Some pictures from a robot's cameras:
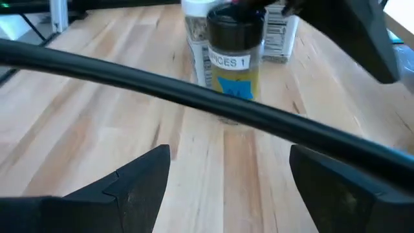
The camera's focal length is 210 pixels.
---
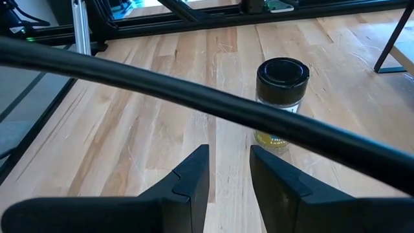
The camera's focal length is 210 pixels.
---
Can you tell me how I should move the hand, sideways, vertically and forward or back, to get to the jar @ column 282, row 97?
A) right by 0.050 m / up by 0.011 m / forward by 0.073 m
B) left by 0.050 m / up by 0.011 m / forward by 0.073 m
A
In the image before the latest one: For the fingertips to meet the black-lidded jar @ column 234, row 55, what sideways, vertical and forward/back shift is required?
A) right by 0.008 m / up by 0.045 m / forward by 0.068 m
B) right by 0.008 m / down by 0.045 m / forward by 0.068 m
A
